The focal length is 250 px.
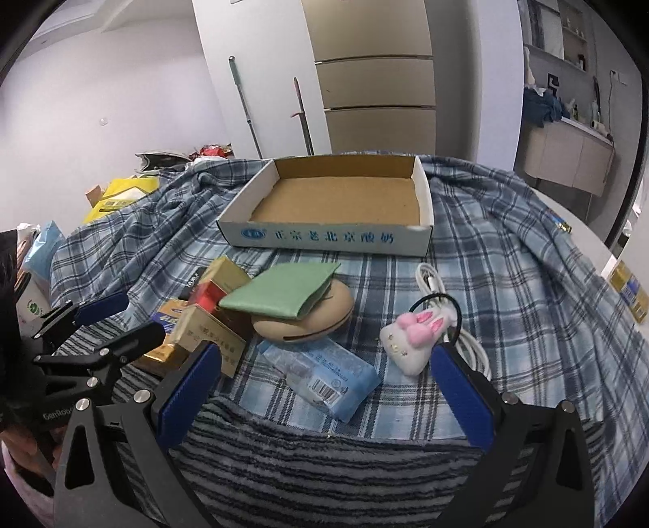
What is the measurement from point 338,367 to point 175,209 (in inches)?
14.39

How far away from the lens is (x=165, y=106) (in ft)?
6.67

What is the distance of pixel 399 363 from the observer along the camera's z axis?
0.16 metres

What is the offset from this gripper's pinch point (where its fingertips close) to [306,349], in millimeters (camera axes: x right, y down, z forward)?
(-13, 18, 39)

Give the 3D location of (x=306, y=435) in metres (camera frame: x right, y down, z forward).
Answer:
(-0.011, 0.106, 0.136)

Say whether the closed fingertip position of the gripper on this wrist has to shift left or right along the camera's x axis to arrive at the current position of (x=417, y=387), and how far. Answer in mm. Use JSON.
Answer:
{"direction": "right", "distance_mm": 67}

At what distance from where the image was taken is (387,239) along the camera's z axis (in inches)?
9.33

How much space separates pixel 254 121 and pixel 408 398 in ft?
6.34

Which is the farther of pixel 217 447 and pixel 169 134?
pixel 169 134

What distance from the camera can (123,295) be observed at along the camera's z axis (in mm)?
172

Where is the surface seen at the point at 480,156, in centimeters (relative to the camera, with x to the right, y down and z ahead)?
(82.0, -60.0, 101.6)

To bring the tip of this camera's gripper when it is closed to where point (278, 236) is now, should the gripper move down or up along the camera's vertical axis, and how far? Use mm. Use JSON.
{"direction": "up", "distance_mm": 75}

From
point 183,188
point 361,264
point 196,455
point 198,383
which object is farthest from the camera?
point 183,188

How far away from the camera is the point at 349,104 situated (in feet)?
3.16

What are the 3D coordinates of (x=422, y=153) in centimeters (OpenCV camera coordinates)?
(48.4, -57.3, 104.9)

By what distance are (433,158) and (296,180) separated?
0.23 m

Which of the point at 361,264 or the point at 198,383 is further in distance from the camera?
the point at 361,264

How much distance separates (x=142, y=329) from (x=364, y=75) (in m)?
1.18

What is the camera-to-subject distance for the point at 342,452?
107 millimetres

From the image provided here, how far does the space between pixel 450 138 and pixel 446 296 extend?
161.2cm

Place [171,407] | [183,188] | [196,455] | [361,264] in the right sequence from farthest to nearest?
[183,188], [361,264], [196,455], [171,407]

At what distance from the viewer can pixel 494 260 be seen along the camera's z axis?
0.22 m

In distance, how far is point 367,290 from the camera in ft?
0.74

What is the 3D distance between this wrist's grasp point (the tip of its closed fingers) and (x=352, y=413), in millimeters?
62

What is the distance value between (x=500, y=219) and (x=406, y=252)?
15.4 cm

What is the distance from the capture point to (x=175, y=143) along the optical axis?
2.40m

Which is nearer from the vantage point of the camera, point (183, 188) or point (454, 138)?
point (183, 188)
